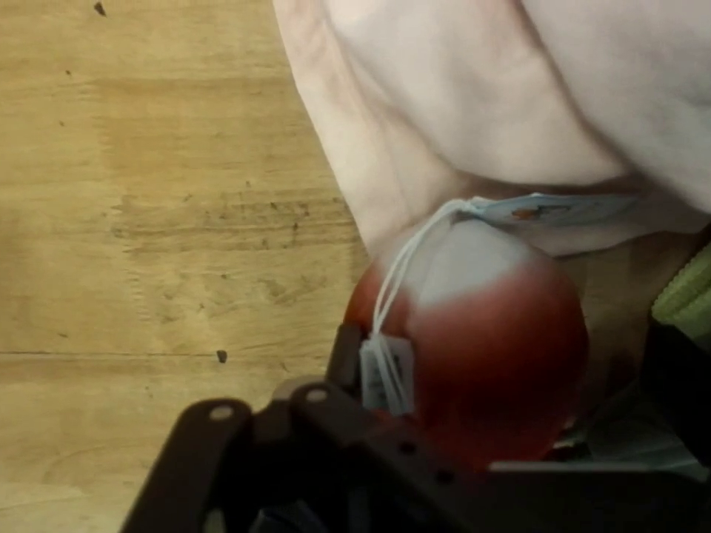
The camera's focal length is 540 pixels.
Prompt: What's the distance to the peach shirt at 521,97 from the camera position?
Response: About 13.6 centimeters

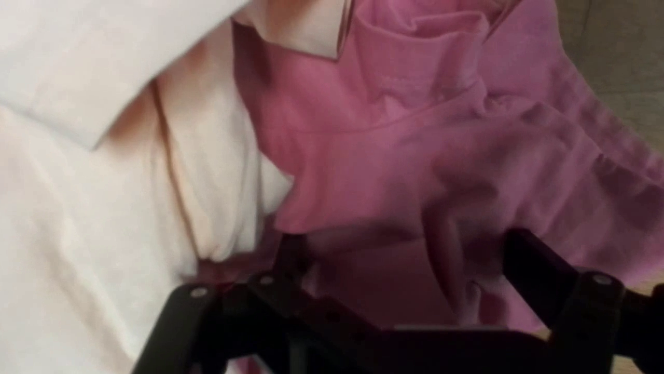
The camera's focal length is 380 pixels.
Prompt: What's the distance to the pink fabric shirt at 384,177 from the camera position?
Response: About 13.7 centimeters

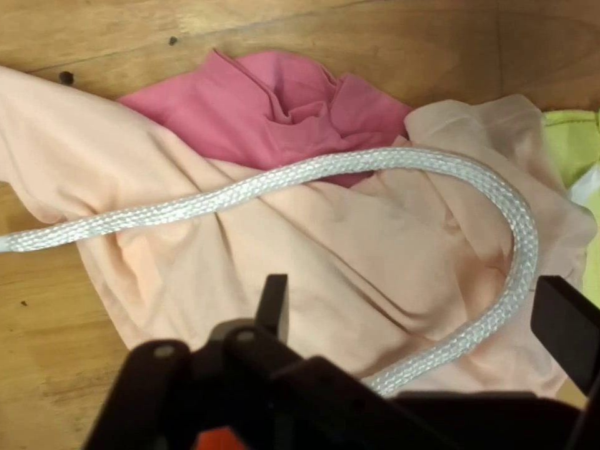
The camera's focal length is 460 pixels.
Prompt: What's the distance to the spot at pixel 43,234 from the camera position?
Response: About 32.5 centimeters

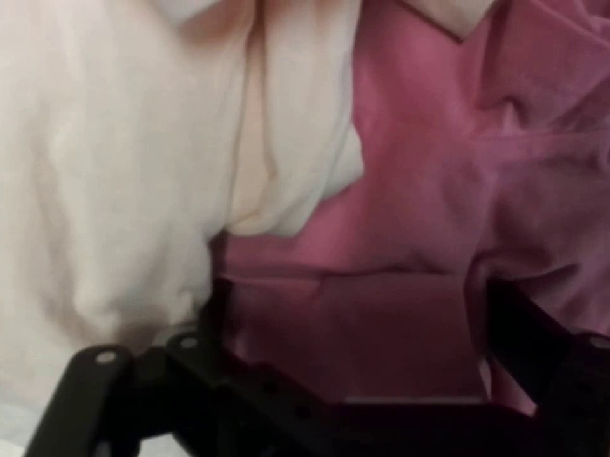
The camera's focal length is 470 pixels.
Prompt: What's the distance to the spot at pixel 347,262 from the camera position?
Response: About 12.8 centimeters

